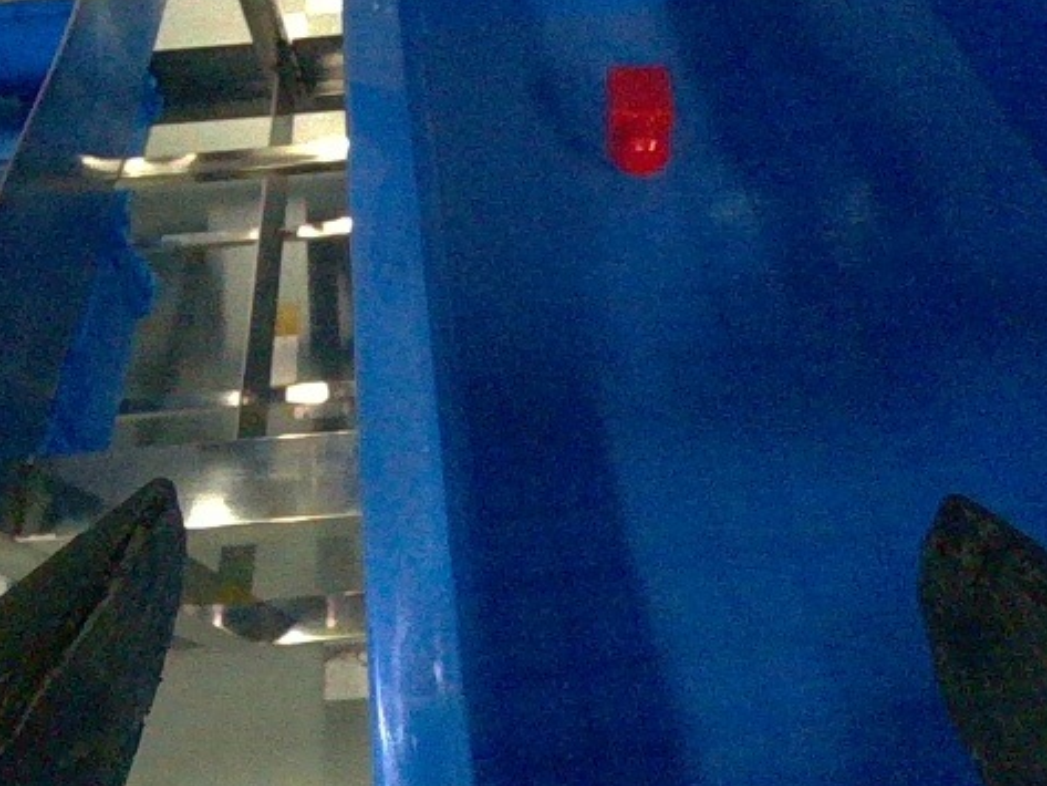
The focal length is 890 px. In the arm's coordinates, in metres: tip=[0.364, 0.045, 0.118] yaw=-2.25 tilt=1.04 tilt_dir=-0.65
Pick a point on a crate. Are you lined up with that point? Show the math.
Crate: pixel (412, 428)
Going straight down, the gripper lands at: (526, 711)
Gap right in the picture ~ -0.026 m
Gap up in the picture ~ 0.042 m
Picture right, in the arm's axes = (cos(yaw), sin(yaw)) = (cos(-2.25), sin(-2.25)) = (-0.628, -0.778)
Picture up, in the arm's axes = (-sin(yaw), cos(yaw)) = (0.778, -0.628)
Move = gap right * picture right + gap up * picture up = -0.026 * (-0.628, -0.778) + 0.042 * (0.778, -0.628) = (0.049, -0.006) m
Target = tip + move = (0.364, 0.045) + (0.049, -0.006) = (0.413, 0.039) m
Length of the move = sqrt(0.049**2 + (-0.006)**2) = 0.049 m
Lined up (within 0.02 m)? 0.049 >= 0.02, so no
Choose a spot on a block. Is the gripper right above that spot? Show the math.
Block: pixel (638, 122)
Going straight down, the gripper lands at: (526, 711)
Gap right in the picture ~ 0.060 m
Gap up in the picture ~ 0.277 m
Picture right, in the arm's axes = (cos(yaw), sin(yaw)) = (cos(-2.25), sin(-2.25)) = (-0.628, -0.778)
Picture up, in the arm's axes = (-sin(yaw), cos(yaw)) = (0.778, -0.628)
Move = gap right * picture right + gap up * picture up = 0.060 * (-0.628, -0.778) + 0.277 * (0.778, -0.628) = (0.178, -0.221) m
Target = tip + move = (0.364, 0.045) + (0.178, -0.221) = (0.542, -0.176) m
Length of the move = sqrt(0.178**2 + (-0.221)**2) = 0.284 m
Lined up (within 0.02 m)? 0.284 >= 0.02, so no
